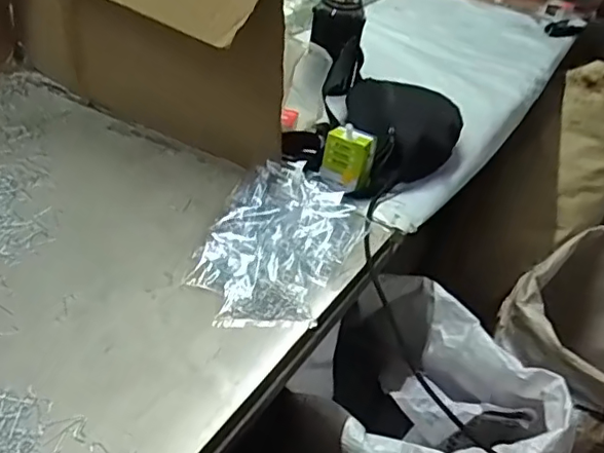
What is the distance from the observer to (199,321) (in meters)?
0.55

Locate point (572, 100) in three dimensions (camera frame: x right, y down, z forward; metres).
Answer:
(0.691, -0.321, 1.556)

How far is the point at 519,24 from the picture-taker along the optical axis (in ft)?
5.28

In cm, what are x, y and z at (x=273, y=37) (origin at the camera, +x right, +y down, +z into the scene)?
(-3.1, -20.6, 65.0)

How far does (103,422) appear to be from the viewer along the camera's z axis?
44.9cm

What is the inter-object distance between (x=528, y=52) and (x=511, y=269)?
1.741 ft

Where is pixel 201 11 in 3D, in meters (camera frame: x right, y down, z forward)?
(-0.107, -0.227, 0.630)

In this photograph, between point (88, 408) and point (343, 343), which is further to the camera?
point (343, 343)

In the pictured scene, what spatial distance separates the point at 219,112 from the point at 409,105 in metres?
0.30

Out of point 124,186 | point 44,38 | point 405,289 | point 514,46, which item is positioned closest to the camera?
point 124,186

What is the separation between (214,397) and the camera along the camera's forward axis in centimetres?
48.7

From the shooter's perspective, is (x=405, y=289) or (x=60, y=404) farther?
(x=405, y=289)

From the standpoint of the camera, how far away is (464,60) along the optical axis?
4.368ft

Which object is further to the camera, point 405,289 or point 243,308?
point 405,289

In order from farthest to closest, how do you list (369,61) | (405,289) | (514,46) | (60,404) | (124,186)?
(514,46) > (369,61) > (405,289) > (124,186) > (60,404)

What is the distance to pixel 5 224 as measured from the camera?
0.63 meters

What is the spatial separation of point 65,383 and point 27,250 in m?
0.19

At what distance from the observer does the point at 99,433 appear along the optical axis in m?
0.44

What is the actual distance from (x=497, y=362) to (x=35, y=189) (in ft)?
1.91

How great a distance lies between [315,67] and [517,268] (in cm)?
93.6

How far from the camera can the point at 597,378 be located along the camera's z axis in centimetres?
84.5

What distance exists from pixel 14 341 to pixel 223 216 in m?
0.26

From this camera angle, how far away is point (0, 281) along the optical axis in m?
0.56
